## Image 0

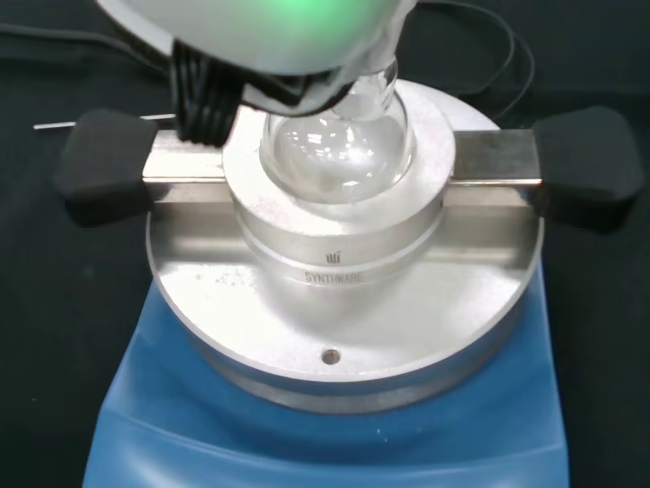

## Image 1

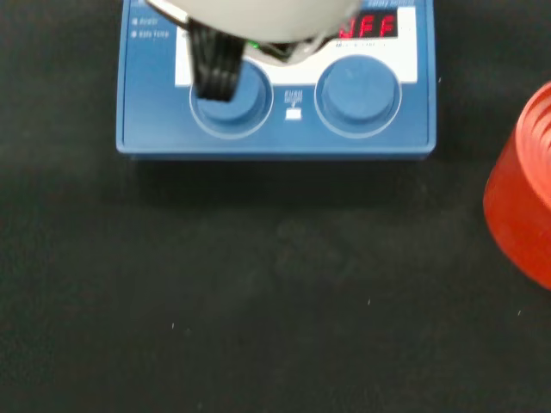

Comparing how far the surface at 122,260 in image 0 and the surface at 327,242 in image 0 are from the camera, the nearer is the surface at 327,242 in image 0.
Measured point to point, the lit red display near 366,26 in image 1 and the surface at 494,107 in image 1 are 9 centimeters apart.
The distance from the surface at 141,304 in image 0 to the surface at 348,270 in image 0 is 14 centimeters.
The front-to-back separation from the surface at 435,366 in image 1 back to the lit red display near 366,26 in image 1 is 4 centimeters.
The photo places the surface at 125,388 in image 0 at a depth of 23 centimeters.
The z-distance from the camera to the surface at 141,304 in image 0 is 31 centimeters.
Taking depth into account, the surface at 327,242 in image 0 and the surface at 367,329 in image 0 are 3 centimeters apart.
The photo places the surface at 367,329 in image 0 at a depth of 21 centimeters.
